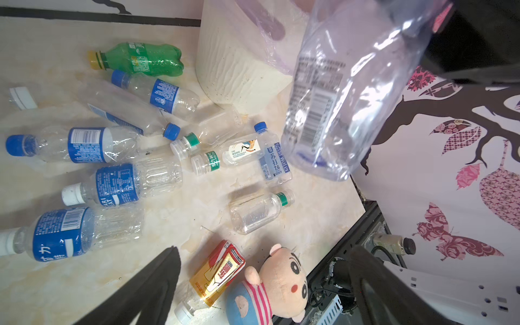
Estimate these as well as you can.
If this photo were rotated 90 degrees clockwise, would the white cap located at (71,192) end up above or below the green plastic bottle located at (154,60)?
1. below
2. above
2.
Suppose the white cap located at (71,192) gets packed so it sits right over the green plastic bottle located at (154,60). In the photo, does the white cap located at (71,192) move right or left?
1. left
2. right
2.
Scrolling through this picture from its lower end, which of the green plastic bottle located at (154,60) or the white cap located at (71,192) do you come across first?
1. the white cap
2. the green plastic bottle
1.
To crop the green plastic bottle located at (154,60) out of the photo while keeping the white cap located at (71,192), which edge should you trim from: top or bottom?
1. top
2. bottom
1.
